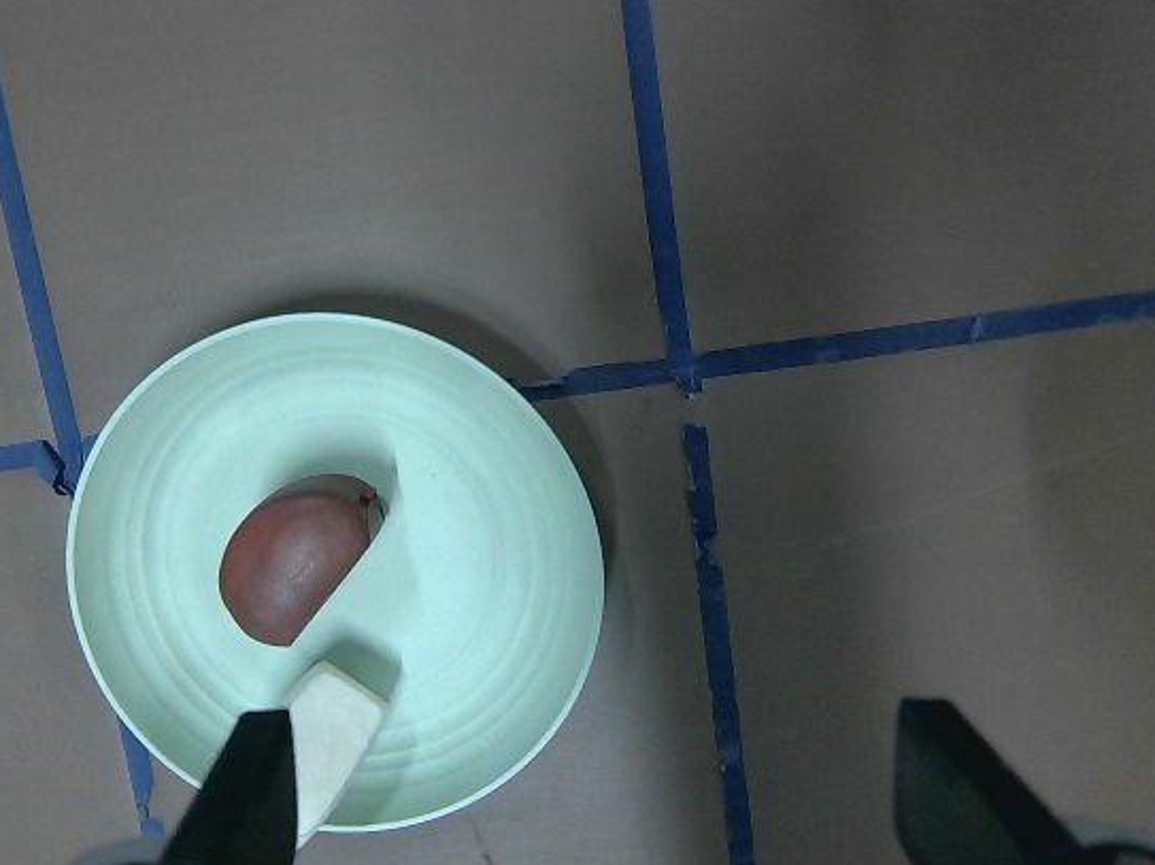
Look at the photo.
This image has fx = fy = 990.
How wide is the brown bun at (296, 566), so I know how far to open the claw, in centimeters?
4.2 centimeters.
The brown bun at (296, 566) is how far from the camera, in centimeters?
35.4 centimeters.
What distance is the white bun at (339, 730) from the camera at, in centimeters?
38.6 centimeters.
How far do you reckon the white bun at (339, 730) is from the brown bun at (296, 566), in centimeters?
7.7 centimeters.
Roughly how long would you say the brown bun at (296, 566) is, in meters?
0.068 meters.
